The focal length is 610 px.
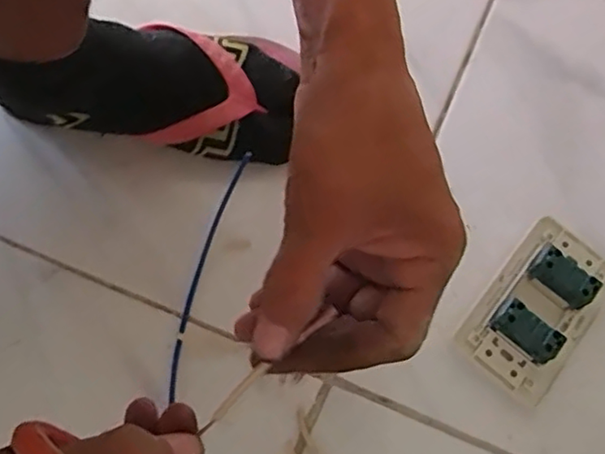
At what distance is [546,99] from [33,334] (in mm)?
417

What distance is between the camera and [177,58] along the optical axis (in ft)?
1.506

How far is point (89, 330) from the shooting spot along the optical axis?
41.8cm

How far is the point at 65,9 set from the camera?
0.345 metres

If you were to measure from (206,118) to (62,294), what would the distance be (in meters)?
0.157

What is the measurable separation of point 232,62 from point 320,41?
22.4 centimetres

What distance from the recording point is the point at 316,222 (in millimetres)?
227

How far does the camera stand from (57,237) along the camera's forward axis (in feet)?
1.471

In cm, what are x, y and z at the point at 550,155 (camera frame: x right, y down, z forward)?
(19.0, -5.5, 45.8)

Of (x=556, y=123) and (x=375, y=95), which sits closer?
(x=375, y=95)

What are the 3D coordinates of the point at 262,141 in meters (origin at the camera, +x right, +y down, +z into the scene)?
(-0.029, -0.063, 0.459)

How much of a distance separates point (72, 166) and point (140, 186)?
0.059 meters

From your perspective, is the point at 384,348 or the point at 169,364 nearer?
the point at 384,348

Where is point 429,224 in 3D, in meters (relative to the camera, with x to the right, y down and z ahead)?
(0.048, -0.001, 0.229)

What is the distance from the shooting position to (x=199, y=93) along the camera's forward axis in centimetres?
45.5

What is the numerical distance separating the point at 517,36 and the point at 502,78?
0.047 metres

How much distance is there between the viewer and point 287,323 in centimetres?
23.2

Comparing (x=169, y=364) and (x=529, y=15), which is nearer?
(x=169, y=364)

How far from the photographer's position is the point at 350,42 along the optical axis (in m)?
0.236

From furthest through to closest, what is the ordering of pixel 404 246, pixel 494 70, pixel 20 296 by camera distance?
pixel 494 70 > pixel 20 296 > pixel 404 246

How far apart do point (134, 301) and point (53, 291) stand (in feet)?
0.188

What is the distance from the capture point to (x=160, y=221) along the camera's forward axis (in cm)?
44.7

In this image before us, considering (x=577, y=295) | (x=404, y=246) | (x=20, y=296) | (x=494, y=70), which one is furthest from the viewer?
(x=494, y=70)
